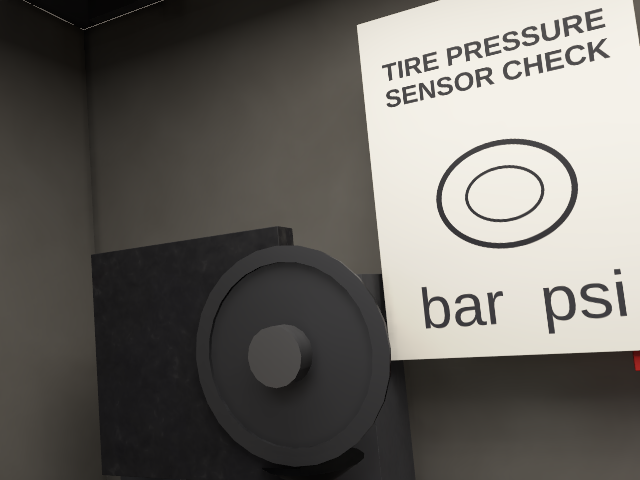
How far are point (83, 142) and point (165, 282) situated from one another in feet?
4.196

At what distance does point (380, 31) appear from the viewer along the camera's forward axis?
5.551 feet

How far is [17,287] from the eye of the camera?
213.6 cm

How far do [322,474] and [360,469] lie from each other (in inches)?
10.21

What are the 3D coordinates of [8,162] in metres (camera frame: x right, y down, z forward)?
(-1.179, -0.293, 2.168)

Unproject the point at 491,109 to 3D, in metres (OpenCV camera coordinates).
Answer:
(0.463, -0.352, 1.546)

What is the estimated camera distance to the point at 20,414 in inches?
82.01

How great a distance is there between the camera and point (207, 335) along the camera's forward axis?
1.458 meters

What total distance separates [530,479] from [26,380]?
177.7 cm

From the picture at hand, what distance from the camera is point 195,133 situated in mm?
2308

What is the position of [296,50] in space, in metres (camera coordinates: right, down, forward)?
(-0.088, -0.706, 2.134)

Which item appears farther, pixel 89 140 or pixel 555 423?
pixel 89 140

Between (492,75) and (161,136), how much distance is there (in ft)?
4.589

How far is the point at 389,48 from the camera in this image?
1677mm

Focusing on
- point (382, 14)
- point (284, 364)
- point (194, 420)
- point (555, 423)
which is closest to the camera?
point (284, 364)

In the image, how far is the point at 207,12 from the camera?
7.597ft

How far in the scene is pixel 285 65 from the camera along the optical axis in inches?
84.65

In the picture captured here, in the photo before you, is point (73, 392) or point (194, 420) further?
point (73, 392)

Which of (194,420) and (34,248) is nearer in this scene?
(194,420)

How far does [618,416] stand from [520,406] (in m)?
0.265

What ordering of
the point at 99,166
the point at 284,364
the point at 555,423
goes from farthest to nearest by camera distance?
the point at 99,166, the point at 555,423, the point at 284,364

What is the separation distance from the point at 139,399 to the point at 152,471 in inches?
7.52

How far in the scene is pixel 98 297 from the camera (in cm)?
163.9
